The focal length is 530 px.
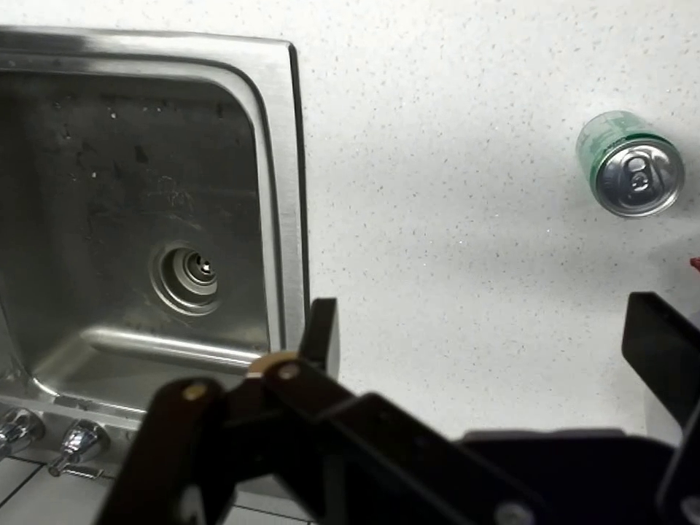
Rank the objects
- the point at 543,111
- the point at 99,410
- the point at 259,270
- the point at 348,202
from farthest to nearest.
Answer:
the point at 99,410 → the point at 259,270 → the point at 348,202 → the point at 543,111

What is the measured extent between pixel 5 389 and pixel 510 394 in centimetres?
64.4

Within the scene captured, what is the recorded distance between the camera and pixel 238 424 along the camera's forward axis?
113 millimetres

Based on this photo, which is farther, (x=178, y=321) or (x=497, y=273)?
(x=178, y=321)

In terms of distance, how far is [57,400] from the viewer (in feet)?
2.32

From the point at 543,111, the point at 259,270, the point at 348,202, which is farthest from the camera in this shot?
the point at 259,270

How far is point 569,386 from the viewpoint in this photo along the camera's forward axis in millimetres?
523

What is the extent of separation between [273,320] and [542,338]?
278 millimetres

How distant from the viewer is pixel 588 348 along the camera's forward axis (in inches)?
19.81

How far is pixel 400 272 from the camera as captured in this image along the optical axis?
528mm

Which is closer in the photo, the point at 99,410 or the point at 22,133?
the point at 22,133

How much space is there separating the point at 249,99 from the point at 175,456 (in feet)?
1.47

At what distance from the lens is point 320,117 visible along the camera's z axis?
1.616 ft

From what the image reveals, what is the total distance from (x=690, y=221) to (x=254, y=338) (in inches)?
18.57

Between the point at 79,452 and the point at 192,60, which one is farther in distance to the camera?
the point at 79,452

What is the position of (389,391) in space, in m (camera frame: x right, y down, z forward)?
(0.043, 0.142, 0.585)

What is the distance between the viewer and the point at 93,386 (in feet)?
2.35

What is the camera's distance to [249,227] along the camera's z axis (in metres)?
0.58

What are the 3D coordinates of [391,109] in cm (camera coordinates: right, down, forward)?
(3.7, -13.5, 47.2)

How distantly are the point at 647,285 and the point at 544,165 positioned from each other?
0.478 feet

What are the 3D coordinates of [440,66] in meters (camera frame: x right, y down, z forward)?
(0.077, -0.165, 0.447)

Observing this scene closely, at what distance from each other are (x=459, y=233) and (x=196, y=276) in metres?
0.32

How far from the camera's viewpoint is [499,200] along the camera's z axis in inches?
18.70
